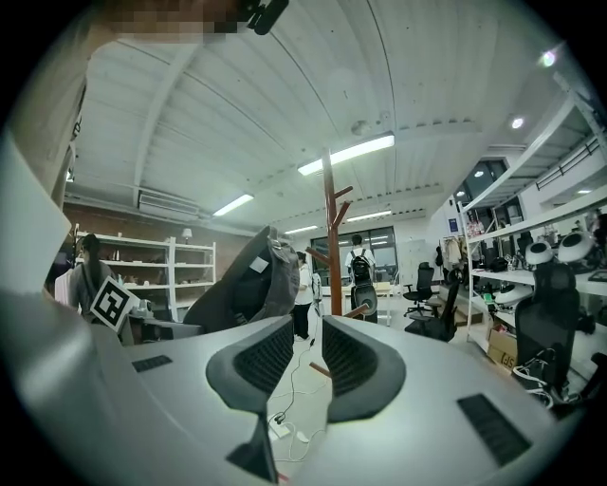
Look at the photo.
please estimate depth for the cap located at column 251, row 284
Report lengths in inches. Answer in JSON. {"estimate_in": 9.4}
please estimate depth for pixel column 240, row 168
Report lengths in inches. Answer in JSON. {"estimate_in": 79.4}
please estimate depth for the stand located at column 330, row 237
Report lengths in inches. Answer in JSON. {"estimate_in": 16.5}
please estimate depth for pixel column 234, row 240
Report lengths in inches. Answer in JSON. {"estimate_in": 168.4}
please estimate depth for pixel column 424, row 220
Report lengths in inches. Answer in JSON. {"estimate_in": 160.5}
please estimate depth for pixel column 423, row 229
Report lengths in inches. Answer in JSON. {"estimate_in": 159.6}
